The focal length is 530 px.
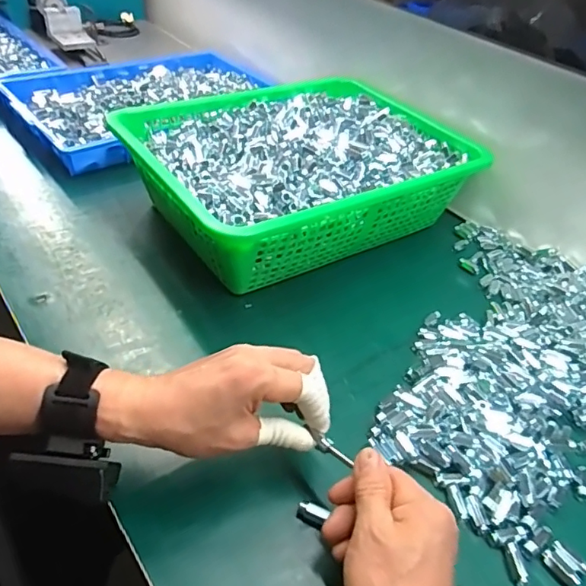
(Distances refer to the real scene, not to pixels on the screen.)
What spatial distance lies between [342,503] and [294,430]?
6.0 centimetres

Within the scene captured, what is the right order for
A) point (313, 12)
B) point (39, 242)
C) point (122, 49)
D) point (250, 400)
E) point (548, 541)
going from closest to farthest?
point (250, 400)
point (548, 541)
point (39, 242)
point (313, 12)
point (122, 49)

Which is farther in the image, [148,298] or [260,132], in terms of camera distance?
[260,132]

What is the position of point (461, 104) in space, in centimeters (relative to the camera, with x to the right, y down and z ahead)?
(22.6, -25.2, 70.9)

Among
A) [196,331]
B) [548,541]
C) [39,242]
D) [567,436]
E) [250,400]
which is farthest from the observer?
[39,242]

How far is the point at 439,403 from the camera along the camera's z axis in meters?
0.47

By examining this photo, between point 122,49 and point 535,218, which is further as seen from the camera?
point 122,49

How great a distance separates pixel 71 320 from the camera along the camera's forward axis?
21.03 inches

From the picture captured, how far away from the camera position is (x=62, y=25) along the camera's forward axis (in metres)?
1.01

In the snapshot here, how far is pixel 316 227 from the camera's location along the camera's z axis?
54.1cm

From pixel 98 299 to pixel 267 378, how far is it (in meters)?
0.27

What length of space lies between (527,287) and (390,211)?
18.3 centimetres

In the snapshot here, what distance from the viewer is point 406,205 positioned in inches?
24.52

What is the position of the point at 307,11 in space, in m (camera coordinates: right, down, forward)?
(0.024, -0.472, 0.887)

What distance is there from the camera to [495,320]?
0.58 metres

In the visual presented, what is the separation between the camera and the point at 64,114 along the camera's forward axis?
2.739ft

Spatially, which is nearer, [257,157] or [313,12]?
[257,157]

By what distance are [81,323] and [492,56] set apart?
0.56m

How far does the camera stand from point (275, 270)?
568 millimetres

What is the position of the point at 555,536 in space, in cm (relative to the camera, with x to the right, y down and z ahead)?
(19.8, 18.4, 39.9)

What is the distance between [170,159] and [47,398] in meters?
0.37

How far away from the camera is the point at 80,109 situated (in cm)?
84.2

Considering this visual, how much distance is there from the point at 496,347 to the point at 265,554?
300 millimetres
